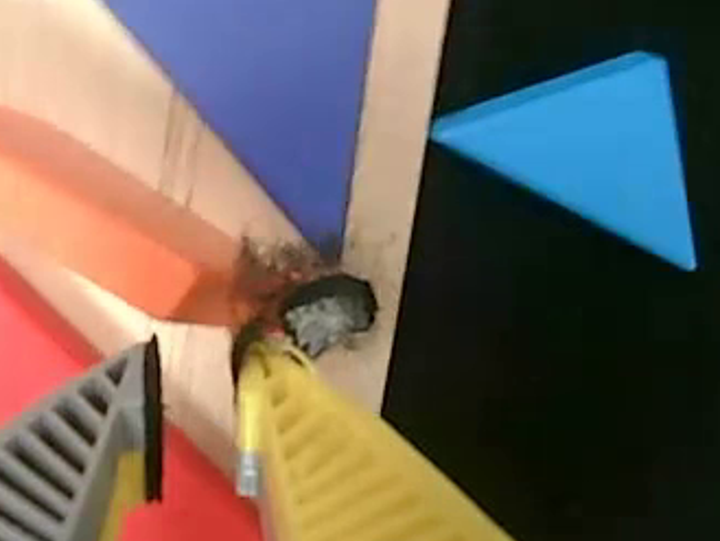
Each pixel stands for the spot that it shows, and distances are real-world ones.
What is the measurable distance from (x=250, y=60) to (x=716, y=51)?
0.067 metres

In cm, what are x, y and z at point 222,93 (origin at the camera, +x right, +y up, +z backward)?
(-1.8, 2.4, -13.1)

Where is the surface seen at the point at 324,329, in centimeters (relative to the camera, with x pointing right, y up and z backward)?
(-0.5, -0.8, -13.6)

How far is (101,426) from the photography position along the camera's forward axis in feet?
0.347

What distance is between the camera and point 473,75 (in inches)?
5.60

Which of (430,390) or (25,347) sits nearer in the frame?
(25,347)

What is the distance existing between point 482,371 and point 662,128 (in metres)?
0.045

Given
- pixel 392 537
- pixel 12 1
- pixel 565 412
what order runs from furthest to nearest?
1. pixel 565 412
2. pixel 12 1
3. pixel 392 537

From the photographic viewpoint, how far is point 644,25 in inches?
5.70

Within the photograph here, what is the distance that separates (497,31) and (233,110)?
38 mm

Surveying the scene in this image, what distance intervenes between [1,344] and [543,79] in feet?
0.281

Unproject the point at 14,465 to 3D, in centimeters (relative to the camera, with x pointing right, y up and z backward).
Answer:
(-3.5, -2.0, -9.8)

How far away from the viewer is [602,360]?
164mm

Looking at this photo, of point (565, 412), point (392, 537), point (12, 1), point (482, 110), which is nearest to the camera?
point (392, 537)

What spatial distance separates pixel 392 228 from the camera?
143 mm

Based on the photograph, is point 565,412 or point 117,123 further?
point 565,412

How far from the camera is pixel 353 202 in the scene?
0.459 feet

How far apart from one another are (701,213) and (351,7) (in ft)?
0.209

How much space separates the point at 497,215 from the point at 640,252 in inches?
0.92

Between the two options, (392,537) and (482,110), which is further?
(482,110)

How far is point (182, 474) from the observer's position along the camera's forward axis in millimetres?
154

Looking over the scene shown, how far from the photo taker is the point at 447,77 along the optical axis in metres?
0.141

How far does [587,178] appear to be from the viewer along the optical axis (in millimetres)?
145
